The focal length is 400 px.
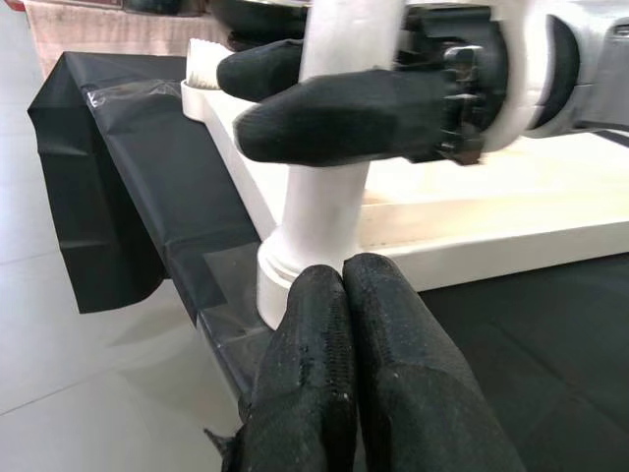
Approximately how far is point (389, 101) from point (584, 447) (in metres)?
0.19

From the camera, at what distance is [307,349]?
0.06 metres

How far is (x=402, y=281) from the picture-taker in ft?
0.27

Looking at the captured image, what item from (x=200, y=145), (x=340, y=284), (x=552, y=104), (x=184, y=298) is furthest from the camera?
(x=200, y=145)

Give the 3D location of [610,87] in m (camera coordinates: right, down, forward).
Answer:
(0.119, -0.061, 0.164)

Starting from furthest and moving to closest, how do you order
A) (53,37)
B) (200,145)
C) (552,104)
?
(53,37) → (200,145) → (552,104)

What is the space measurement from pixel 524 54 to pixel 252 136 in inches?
4.03

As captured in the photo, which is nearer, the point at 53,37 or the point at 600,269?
the point at 600,269

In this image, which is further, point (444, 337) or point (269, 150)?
point (269, 150)

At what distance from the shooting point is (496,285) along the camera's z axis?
280 mm

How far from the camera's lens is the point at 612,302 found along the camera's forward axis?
0.944 feet

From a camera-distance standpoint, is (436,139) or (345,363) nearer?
(345,363)

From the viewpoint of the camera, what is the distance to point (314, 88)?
0.369ft

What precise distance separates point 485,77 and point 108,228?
74.5 cm

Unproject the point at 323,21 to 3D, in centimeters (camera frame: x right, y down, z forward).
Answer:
(0.0, -7.4, 13.7)

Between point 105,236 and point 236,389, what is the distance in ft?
2.18

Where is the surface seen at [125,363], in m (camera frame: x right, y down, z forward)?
(-0.430, 0.282, 0.859)

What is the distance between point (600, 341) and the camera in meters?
0.25

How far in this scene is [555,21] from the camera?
0.520 feet

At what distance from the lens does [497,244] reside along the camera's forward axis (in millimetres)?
246

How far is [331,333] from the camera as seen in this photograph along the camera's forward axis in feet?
0.22

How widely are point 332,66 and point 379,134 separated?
0.04m

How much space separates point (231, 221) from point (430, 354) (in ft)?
0.81
